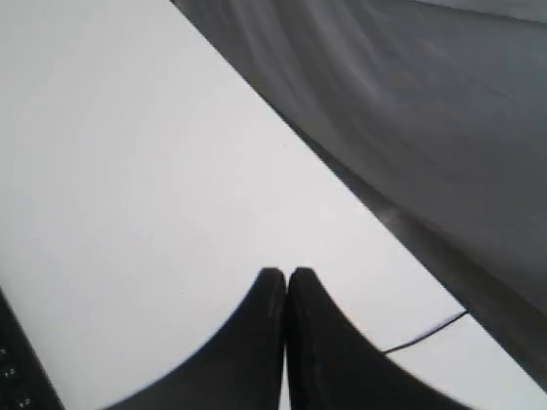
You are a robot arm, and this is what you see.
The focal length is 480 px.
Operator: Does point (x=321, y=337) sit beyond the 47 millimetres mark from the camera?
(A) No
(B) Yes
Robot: B
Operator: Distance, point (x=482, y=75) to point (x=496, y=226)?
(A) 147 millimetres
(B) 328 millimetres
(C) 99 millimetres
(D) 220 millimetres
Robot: B
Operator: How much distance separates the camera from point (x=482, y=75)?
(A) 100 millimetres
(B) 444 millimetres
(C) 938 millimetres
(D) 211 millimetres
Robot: C
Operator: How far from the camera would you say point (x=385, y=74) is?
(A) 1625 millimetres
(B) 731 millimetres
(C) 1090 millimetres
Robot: C
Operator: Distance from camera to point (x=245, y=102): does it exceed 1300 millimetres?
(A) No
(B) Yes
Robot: A
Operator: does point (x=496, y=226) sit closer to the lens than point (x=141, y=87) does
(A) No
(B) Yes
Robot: A
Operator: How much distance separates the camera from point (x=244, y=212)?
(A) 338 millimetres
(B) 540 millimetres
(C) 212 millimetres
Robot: B
